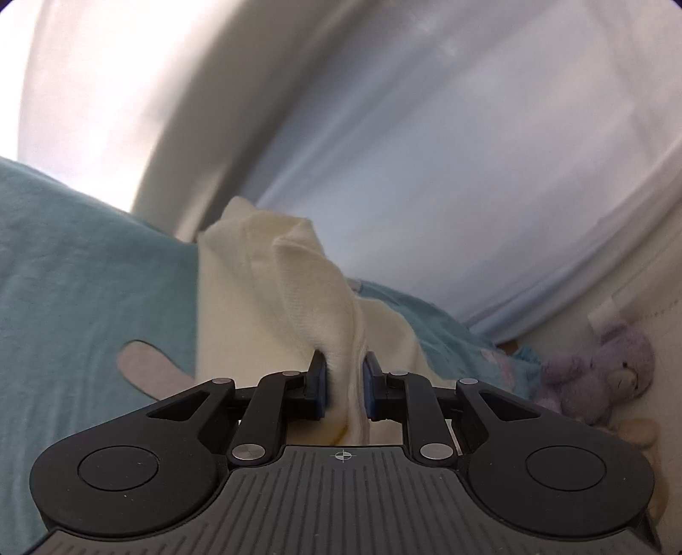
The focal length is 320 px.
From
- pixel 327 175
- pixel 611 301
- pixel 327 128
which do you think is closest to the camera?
pixel 327 128

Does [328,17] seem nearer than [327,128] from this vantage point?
Yes

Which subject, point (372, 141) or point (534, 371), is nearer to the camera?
point (372, 141)

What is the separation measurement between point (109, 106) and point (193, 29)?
0.111 meters

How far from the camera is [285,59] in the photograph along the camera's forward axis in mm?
218

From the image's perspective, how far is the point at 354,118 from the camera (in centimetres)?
30.1

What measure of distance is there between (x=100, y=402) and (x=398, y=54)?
14.97 inches

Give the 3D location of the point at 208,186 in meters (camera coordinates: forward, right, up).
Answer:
(0.319, -0.148, 0.105)

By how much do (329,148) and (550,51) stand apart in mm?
295

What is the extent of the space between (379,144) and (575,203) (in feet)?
1.272

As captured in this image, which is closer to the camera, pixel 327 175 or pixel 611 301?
pixel 327 175

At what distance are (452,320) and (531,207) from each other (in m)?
0.250

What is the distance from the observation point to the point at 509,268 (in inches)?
22.21

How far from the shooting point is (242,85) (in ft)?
0.738

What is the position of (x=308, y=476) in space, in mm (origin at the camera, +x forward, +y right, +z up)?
(53, -6, -37)

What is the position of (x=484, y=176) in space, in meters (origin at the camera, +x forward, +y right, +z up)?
(0.392, 0.196, 0.144)

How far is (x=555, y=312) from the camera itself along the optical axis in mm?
691

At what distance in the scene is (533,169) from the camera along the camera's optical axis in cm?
38.5

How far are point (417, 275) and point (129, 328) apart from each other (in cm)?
45.5

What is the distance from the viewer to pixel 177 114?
0.224 meters

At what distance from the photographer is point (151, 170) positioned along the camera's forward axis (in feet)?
0.870

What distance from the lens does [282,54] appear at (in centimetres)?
21.2

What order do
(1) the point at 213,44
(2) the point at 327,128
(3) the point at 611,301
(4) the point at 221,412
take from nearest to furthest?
(4) the point at 221,412 → (1) the point at 213,44 → (2) the point at 327,128 → (3) the point at 611,301
